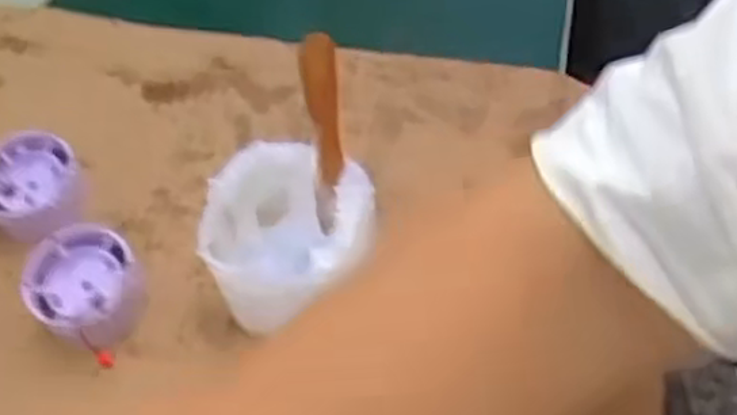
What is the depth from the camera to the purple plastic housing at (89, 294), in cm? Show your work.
Edge pixels: (90, 223), (90, 349)
True size across the line of sight: about 5.5 cm
Size in pixels = 349 - 223 = 126 px
Focal length: about 900 px
Distance = focal length * true size / size in pixels = 900 * 5.5 / 126 = 39.3 cm
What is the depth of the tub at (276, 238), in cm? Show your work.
Edge pixels: (272, 141), (271, 334)
True size across the line of sight: about 7.9 cm
Size in pixels = sqrt((272 - 271)^2 + (334 - 141)^2) = 193 px
Distance = focal length * true size / size in pixels = 900 * 7.9 / 193 = 36.8 cm
